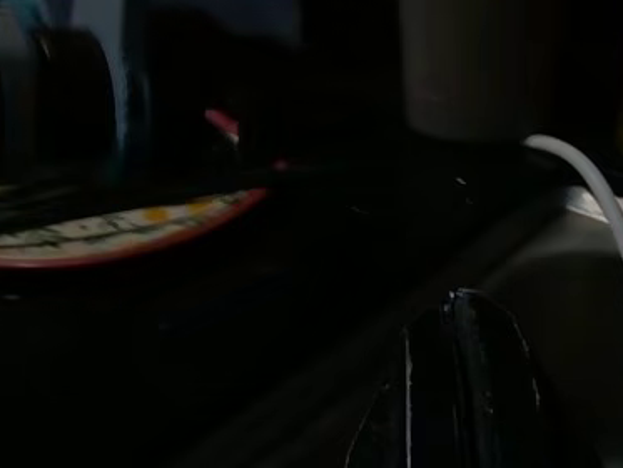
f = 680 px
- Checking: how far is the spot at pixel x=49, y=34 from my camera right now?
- 0.227 meters from the camera.
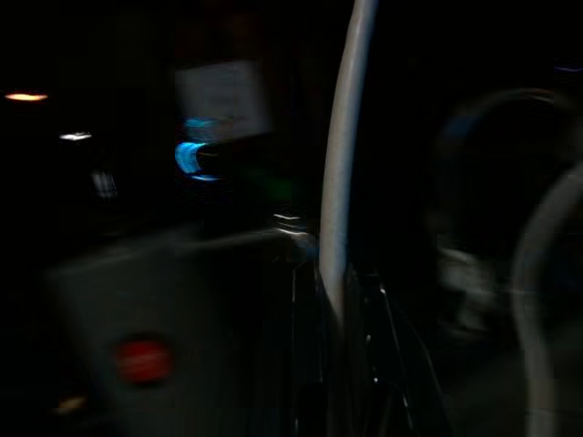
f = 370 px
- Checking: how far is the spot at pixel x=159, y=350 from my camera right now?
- 0.283 meters from the camera.
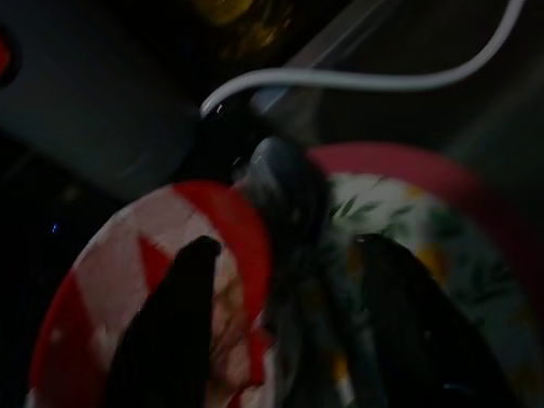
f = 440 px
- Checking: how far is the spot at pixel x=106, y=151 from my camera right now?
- 0.311 meters from the camera.
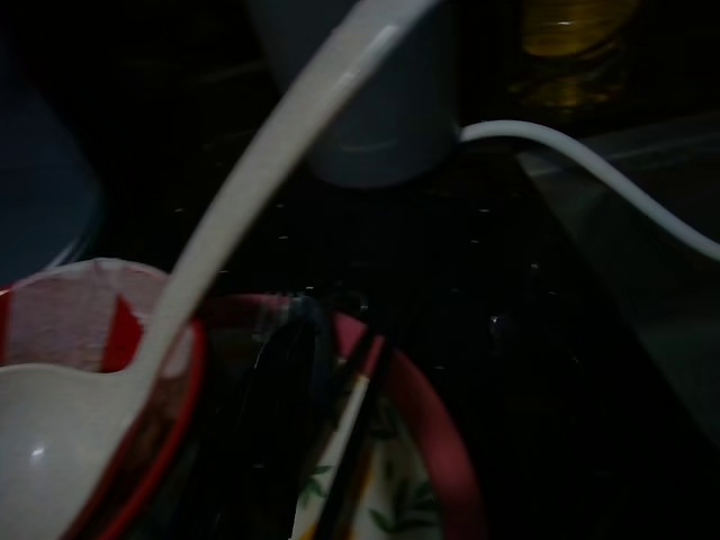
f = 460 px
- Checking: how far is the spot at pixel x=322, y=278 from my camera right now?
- 0.250 meters from the camera.
